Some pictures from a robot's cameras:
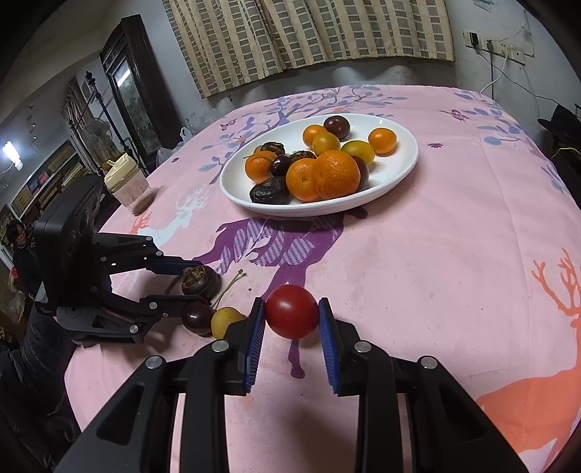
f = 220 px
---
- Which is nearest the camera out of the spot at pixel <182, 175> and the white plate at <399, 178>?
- The white plate at <399, 178> sits closer.
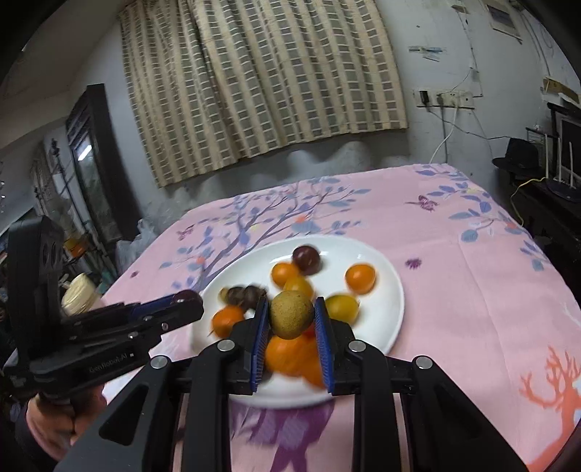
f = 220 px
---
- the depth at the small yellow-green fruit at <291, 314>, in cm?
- Roughly 11.0 cm from the viewpoint.
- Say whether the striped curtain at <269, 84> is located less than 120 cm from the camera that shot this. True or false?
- True.
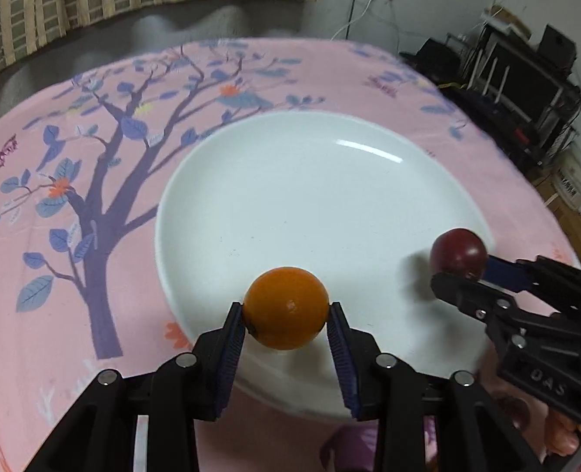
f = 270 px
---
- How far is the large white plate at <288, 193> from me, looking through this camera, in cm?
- Roughly 21.0 cm.
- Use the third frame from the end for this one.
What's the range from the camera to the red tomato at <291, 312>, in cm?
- That's 11.5 cm.
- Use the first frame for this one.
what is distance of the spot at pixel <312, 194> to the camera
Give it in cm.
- Looks like 21.1 cm.
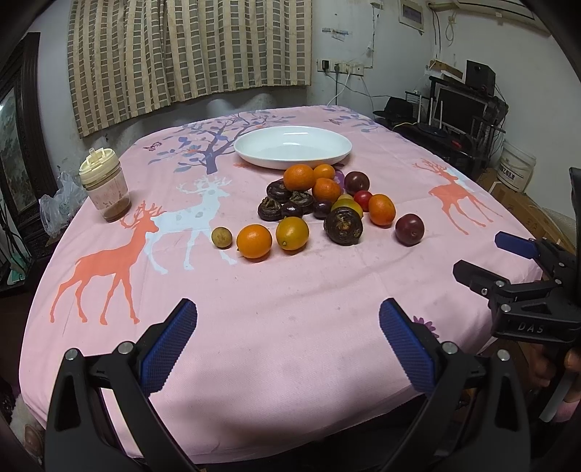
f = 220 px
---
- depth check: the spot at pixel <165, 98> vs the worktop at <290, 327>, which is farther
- Looks like the spot at pixel <165, 98>.
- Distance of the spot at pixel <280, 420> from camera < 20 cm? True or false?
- True.
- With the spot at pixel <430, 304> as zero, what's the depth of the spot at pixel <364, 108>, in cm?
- Approximately 111.3 cm.
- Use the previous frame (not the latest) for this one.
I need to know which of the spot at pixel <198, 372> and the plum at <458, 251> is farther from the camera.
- Probably the plum at <458, 251>.
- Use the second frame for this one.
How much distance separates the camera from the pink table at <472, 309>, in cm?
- 18.1 cm, roughly.
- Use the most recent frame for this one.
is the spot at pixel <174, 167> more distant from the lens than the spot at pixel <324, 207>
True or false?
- True.
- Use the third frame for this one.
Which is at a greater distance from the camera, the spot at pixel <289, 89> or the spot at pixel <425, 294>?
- The spot at pixel <289, 89> is the farther one.
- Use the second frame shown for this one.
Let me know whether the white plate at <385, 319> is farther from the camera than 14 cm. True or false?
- True.
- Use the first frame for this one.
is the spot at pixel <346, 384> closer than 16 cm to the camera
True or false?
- True.
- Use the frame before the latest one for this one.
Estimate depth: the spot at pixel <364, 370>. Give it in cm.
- Somewhere near 7.2 cm.
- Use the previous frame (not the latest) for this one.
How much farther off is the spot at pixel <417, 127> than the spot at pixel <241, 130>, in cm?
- I'd say 11.2 cm.
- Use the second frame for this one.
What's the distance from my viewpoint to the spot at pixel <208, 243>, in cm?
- Roughly 49.7 cm.
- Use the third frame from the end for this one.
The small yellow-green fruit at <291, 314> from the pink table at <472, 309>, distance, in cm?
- Around 21.5 cm.
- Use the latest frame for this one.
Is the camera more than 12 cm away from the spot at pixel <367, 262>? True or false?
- True.
